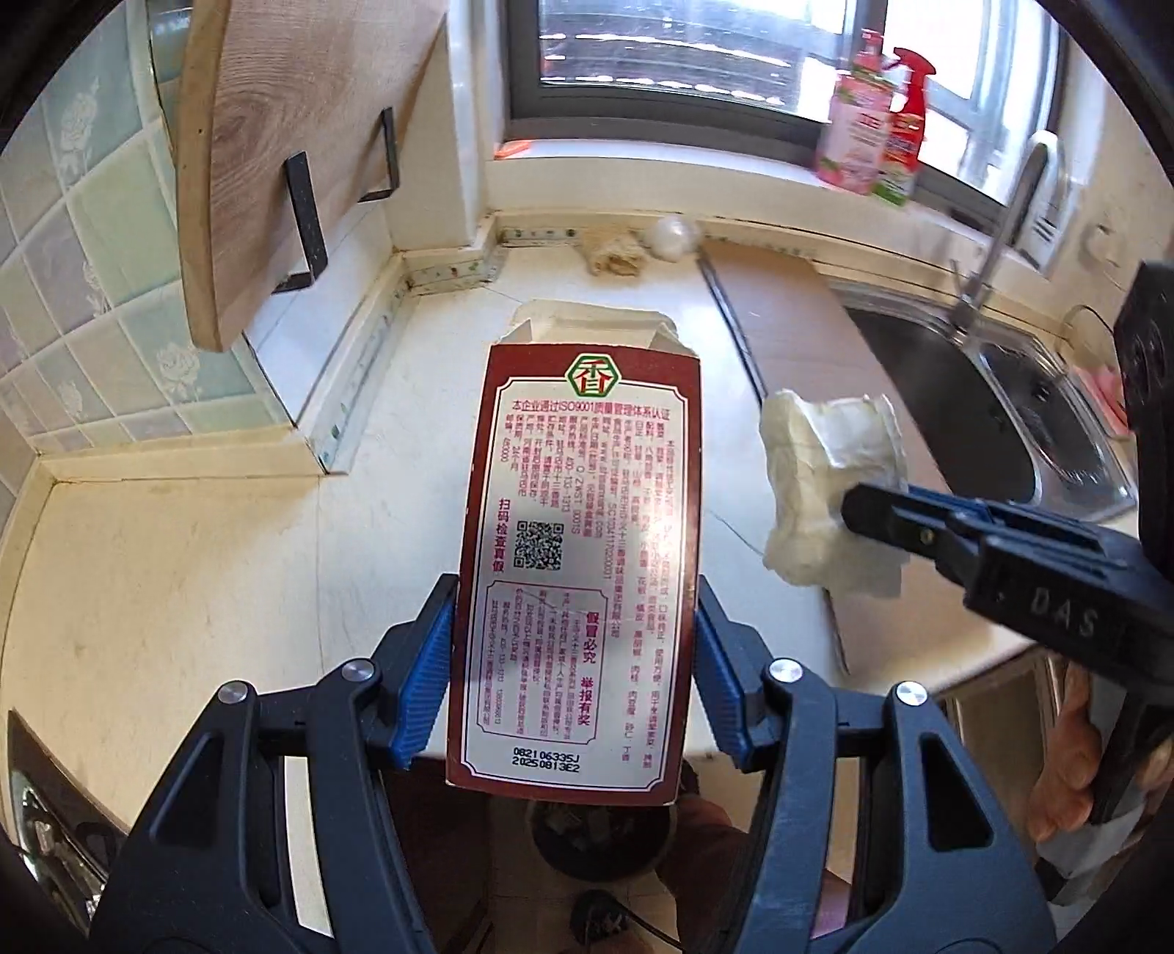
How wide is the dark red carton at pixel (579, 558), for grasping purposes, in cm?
6 cm
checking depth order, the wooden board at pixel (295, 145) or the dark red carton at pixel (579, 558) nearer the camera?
the dark red carton
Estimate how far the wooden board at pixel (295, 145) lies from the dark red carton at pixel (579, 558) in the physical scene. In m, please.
0.25 m
